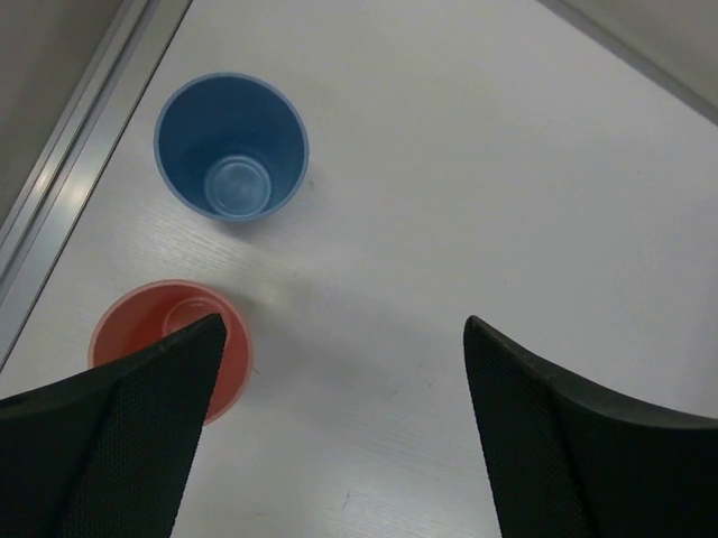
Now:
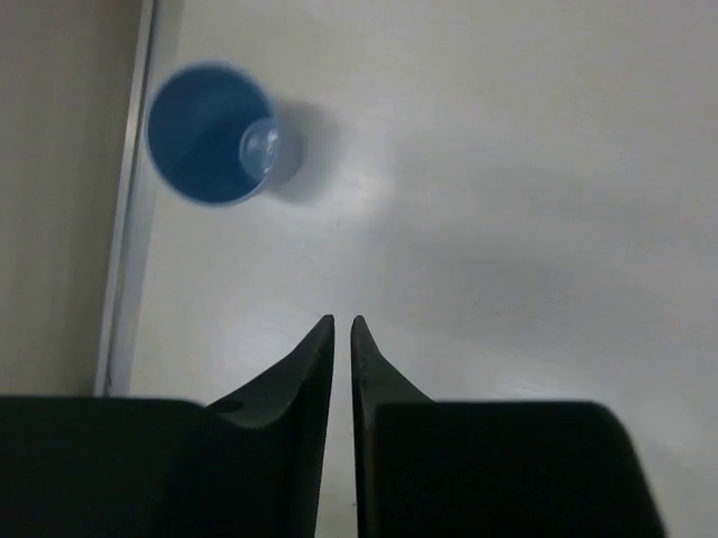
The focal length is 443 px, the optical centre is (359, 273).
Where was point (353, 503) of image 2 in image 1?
on the gripper
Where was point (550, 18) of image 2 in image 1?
[510, 138]
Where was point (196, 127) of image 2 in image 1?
[197, 133]
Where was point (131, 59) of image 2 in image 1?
[100, 48]
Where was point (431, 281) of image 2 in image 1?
[383, 347]
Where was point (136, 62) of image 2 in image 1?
[107, 52]
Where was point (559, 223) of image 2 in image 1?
[499, 309]
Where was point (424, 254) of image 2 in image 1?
[381, 319]
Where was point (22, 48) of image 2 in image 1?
out of view
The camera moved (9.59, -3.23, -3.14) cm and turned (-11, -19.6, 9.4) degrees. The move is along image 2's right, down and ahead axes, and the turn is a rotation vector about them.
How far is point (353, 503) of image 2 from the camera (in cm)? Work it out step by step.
In image 1: it moves with the camera, so can't triangulate
Depth ≈ 6.5 cm
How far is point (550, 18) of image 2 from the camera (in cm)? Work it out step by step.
In image 1: (510, 138)
Lens distortion: small
Without the rotation = (510, 138) rotated by (11, 19.6, -9.4) degrees = (695, -50)
Shift in x = 695 − 550 = 145 px
Pixels from centre = 695 − 359 = 336 px
Depth = (focal length × move right − pixels from centre × move ahead) / shift = (443 × 9.59 − 336 × (-3.14)) / 145 = (4248.37 − (-1055.04)) / 145 = 5303.41 / 145 = 36.6 cm
